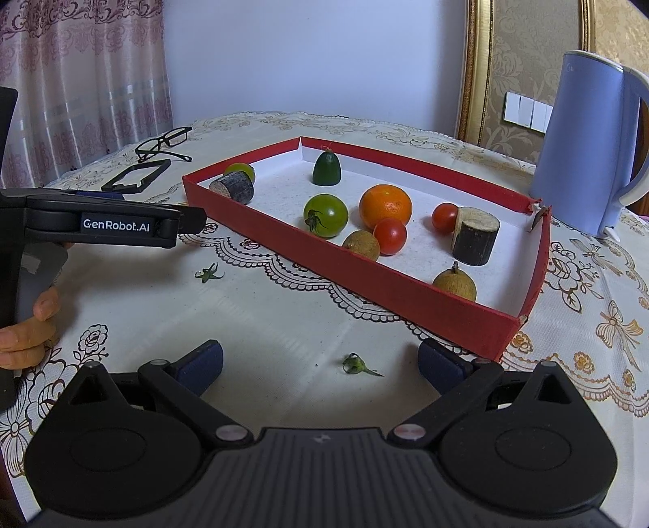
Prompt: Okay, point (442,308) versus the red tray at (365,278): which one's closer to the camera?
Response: point (442,308)

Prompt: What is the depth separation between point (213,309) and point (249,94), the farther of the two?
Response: 32.5 in

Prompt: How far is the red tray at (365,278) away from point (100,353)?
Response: 6.8 in

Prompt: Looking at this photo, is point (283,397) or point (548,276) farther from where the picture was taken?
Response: point (548,276)

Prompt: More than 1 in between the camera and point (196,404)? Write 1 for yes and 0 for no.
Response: 1

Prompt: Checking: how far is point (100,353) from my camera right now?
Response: 5.8 in

